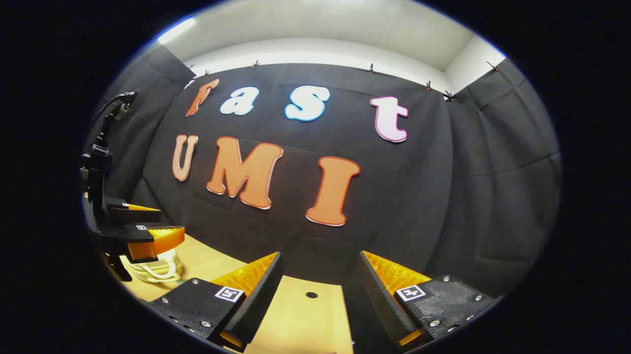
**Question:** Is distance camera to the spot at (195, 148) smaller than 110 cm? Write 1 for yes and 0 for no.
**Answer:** 1

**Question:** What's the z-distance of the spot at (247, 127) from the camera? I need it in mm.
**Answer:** 701

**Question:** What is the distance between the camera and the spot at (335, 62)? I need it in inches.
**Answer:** 29.2

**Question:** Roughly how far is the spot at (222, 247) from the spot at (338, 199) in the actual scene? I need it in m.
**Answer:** 0.642

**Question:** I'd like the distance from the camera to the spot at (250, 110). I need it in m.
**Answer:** 0.719

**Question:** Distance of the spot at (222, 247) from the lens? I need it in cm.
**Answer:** 66.3

